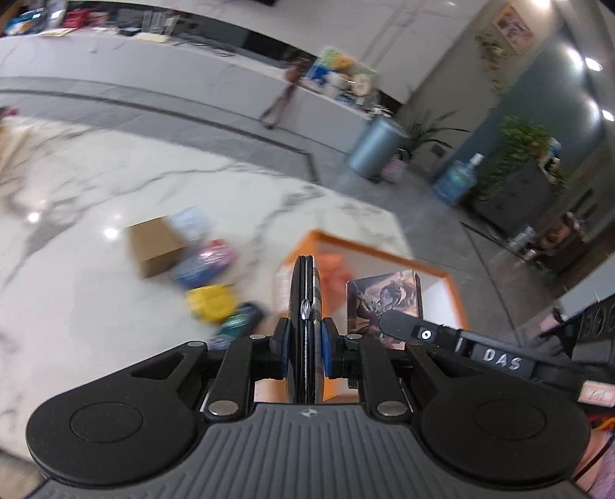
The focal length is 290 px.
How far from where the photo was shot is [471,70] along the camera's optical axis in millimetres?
1542

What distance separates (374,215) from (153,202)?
50.8 centimetres

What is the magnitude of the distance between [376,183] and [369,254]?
154.6cm

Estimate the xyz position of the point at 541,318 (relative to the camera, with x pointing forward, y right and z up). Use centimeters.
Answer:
(225.0, 247.2, -65.2)

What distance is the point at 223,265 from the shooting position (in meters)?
0.375

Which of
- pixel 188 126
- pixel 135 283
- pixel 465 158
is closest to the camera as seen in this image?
pixel 135 283

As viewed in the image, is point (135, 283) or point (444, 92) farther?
point (444, 92)

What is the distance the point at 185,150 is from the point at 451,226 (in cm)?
215.0

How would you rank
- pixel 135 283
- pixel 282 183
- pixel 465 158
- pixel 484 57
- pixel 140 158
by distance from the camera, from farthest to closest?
pixel 465 158
pixel 484 57
pixel 282 183
pixel 140 158
pixel 135 283

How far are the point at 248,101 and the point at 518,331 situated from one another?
2496mm

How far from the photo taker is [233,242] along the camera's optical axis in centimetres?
42.5

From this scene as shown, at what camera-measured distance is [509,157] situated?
81.46 inches

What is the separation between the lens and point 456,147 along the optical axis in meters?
2.114

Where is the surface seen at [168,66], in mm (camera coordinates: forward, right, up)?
(1136, -751, 1017)

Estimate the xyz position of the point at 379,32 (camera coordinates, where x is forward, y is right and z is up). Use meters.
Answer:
(1.330, 0.440, 1.402)

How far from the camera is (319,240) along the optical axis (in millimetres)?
358

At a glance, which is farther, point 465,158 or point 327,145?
point 465,158

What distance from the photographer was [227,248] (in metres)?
0.397

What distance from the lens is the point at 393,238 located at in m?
0.682

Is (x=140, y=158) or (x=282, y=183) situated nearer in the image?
(x=140, y=158)

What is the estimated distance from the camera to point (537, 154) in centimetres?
196.7

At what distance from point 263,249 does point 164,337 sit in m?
0.212

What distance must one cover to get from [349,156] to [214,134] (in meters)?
0.900
